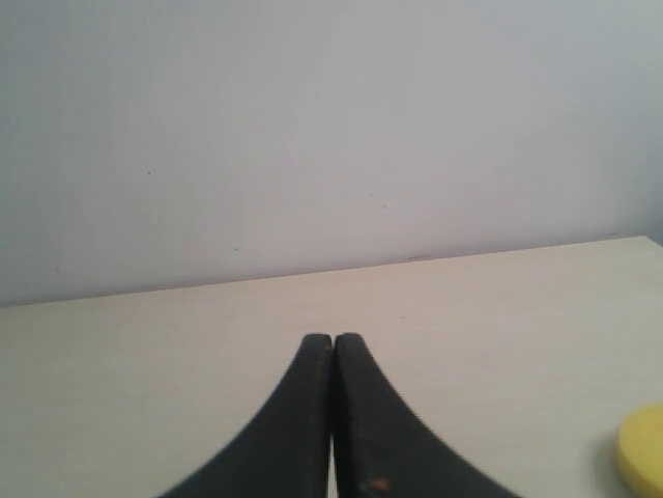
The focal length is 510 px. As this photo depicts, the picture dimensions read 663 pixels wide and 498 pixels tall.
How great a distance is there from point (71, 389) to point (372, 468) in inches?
21.24

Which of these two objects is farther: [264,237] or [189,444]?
[264,237]

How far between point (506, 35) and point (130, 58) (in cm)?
45.7

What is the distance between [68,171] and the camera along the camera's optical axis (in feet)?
2.177

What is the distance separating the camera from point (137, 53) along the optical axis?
24.11 inches

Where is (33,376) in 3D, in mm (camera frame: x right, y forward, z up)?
(-315, 548, -156)

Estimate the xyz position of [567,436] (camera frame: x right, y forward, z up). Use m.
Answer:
(0.185, 0.401, -0.161)

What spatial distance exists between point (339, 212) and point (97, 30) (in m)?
0.368

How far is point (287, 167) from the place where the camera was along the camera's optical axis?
0.682 meters

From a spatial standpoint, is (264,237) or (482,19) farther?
(264,237)

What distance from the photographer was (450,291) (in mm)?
636

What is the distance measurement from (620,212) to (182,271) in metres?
0.634

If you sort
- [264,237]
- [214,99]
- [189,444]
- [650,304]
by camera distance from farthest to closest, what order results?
1. [264,237]
2. [214,99]
3. [650,304]
4. [189,444]

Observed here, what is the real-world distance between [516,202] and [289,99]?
349 mm

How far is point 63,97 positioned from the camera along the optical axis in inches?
24.66

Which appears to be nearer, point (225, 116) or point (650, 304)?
point (650, 304)

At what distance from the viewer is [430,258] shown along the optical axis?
2.463 feet

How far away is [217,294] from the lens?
27.06 inches

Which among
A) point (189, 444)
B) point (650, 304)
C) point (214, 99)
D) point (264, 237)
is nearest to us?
point (189, 444)

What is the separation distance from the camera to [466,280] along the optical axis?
0.659 m

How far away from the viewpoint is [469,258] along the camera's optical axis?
71.8 centimetres

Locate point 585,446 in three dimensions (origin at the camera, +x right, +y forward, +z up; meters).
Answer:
(0.193, 0.389, -0.164)

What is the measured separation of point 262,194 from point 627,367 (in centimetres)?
46.0
